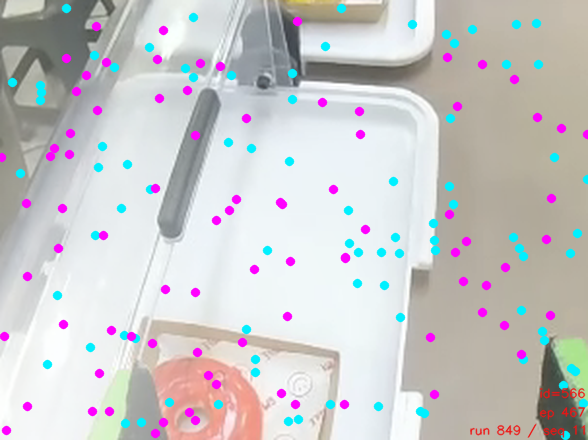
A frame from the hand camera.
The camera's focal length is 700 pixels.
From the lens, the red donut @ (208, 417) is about 0.451 metres away.
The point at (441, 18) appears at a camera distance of 0.705 metres.
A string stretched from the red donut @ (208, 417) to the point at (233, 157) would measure 0.241 metres.
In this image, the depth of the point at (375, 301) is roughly 0.523 metres.
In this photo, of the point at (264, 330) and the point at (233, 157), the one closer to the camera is the point at (264, 330).
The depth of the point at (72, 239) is 0.375 metres.
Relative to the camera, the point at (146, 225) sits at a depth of 0.361 metres.
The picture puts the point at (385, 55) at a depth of 0.636 metres.
